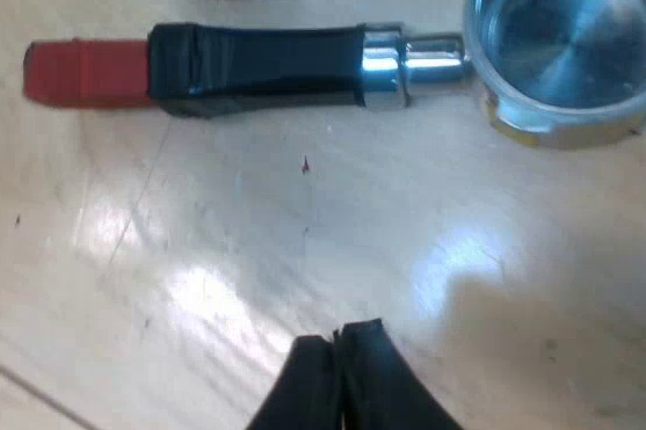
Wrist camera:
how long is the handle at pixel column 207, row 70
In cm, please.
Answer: 9.7 cm
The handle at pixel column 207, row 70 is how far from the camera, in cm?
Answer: 21.9 cm
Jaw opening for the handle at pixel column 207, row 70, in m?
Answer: 0.023 m
